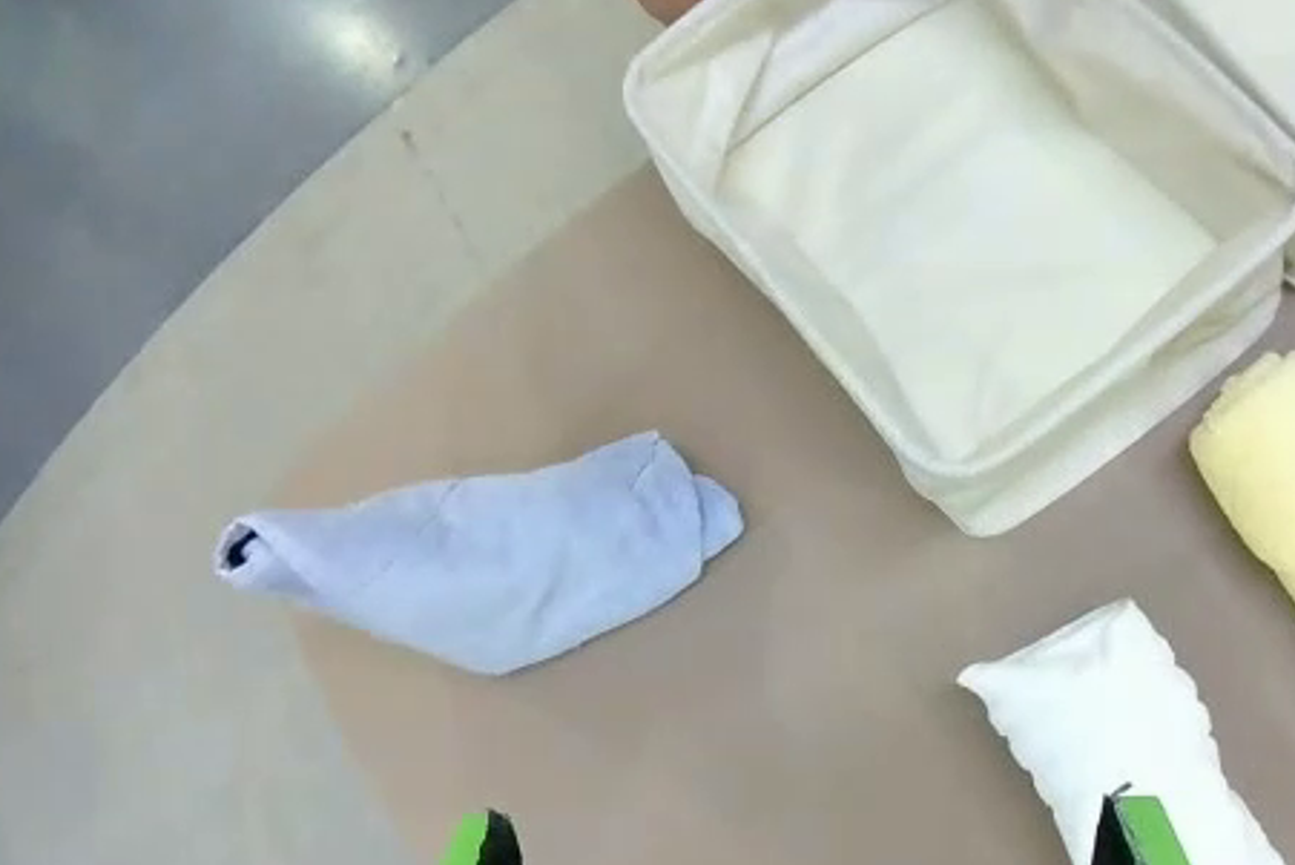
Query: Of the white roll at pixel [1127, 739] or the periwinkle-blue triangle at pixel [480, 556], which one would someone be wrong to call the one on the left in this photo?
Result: The white roll.
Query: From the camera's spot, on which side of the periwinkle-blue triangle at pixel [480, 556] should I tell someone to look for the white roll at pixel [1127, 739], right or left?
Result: Right.
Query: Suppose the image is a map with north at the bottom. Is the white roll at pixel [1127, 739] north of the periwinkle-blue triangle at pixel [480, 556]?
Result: Yes.
